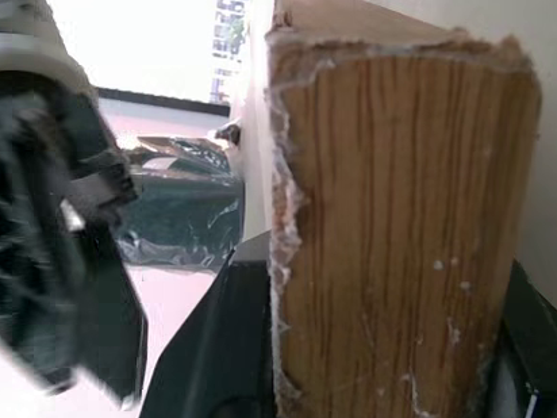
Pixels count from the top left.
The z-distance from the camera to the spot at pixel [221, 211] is 55.4 centimeters.
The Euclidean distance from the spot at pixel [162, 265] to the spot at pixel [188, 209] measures 6.4 centimeters.
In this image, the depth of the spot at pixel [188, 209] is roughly 54.6 centimeters.
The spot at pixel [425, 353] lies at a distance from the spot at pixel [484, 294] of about 1.0 centimeters.
